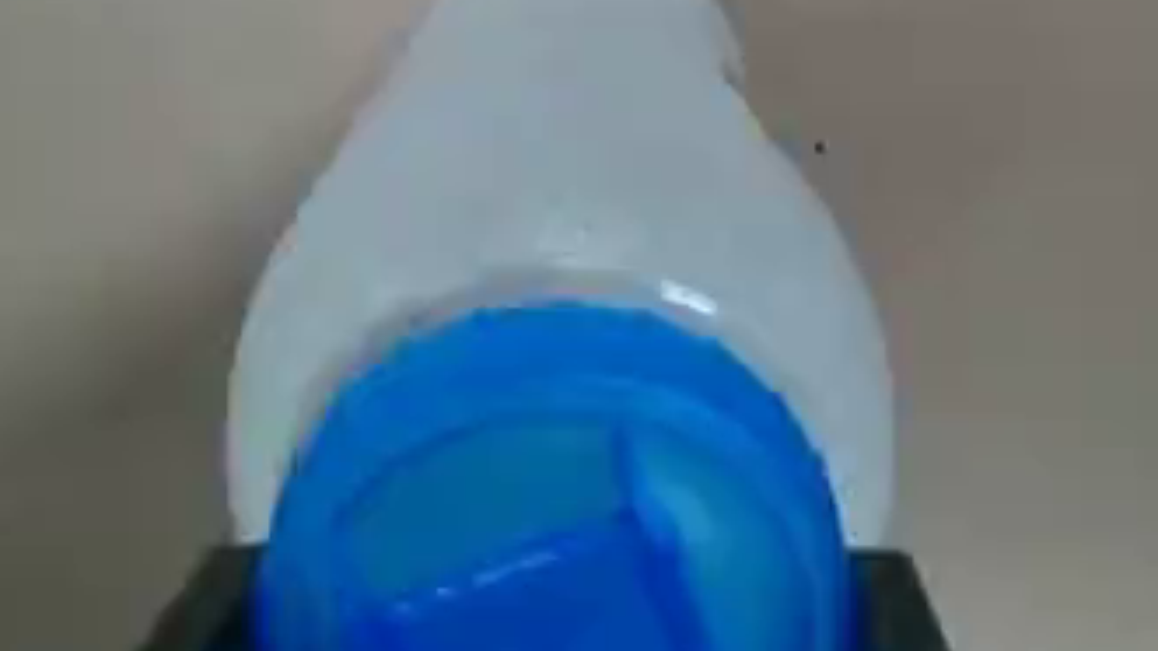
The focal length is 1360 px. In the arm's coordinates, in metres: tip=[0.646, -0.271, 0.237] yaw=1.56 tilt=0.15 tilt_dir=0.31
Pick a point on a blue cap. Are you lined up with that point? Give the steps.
Blue cap: pixel (551, 593)
Spot straight below the gripper: (567, 599)
Gap right in the image ~ -0.001 m
Gap up in the image ~ 0.014 m
Image right, in the arm's axes = (cos(yaw), sin(yaw)) = (cos(1.56), sin(1.56)) = (0.011, 1.000)
Image up, in the arm's axes = (-sin(yaw), cos(yaw)) = (-1.000, 0.011)
Move = gap right * image right + gap up * image up = -0.001 * (0.011, 1.000) + 0.014 * (-1.000, 0.011) = (-0.014, -0.001) m
Goal = tip + move = (0.646, -0.271) + (-0.014, -0.001) = (0.632, -0.272) m
Distance to move = sqrt((-0.014)**2 + (-0.001)**2) = 0.014 m
Lined up (within 0.02 m)? 0.014 < 0.02, so yes
